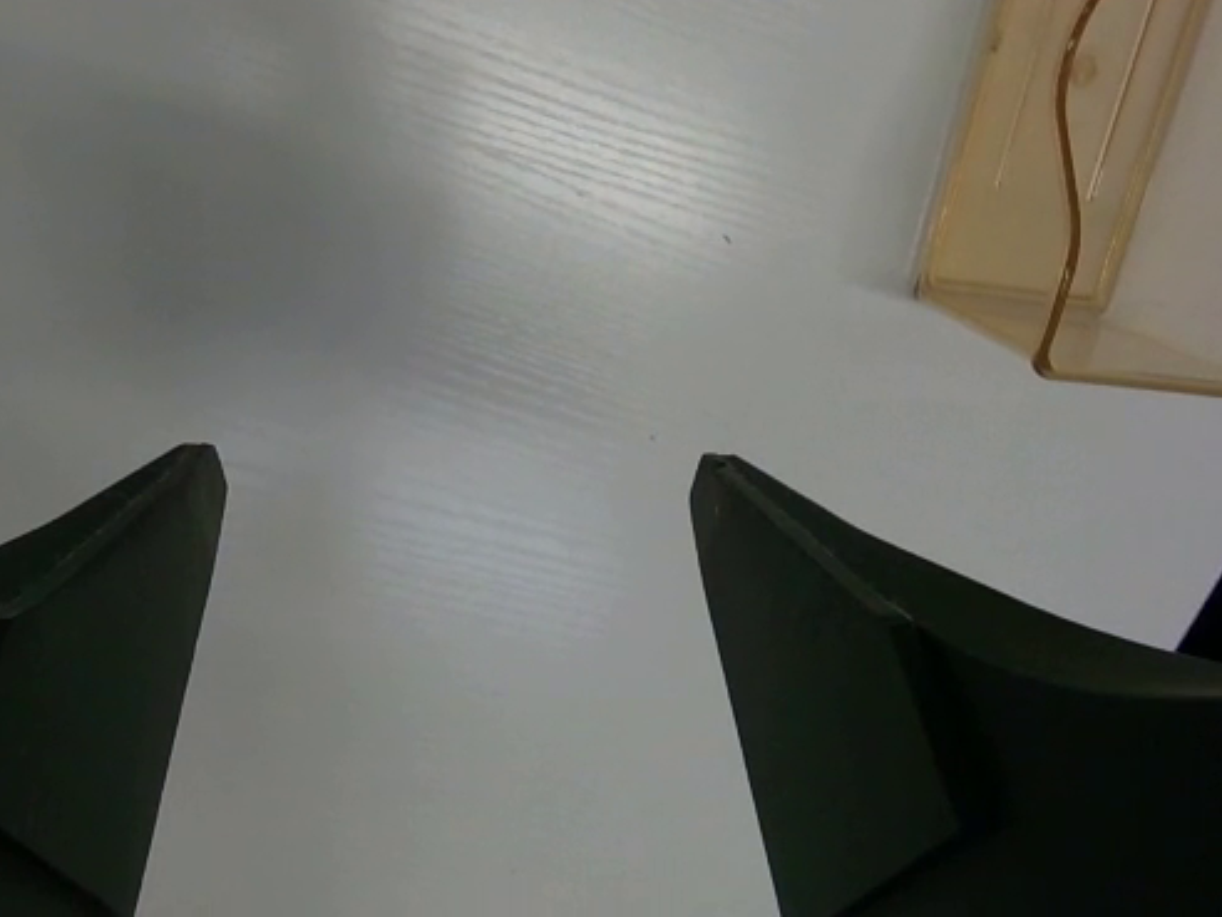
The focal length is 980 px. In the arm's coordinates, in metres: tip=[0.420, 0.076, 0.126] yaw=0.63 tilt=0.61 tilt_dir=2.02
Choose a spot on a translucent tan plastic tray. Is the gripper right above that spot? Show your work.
Translucent tan plastic tray: at (1084, 98)
Spot straight below the gripper: (392, 284)
Gap right in the image ≈ 0.211 m
Gap up in the image ≈ 0.052 m
Image right, in the arm's axes = (cos(yaw), sin(yaw)) = (cos(0.63), sin(0.63)) = (0.808, 0.589)
Image up, in the arm's axes = (-sin(yaw), cos(yaw)) = (-0.589, 0.808)
Move = gap right × image right + gap up × image up = 0.211 × (0.808, 0.589) + 0.052 × (-0.589, 0.808) = (0.140, 0.166) m
Target = tip + move = (0.420, 0.076) + (0.140, 0.166) = (0.560, 0.242) m
Distance to move = √(0.140² + 0.166²) = 0.217 m
Lined up (within 0.02 m)? 0.217 ≥ 0.02, so no
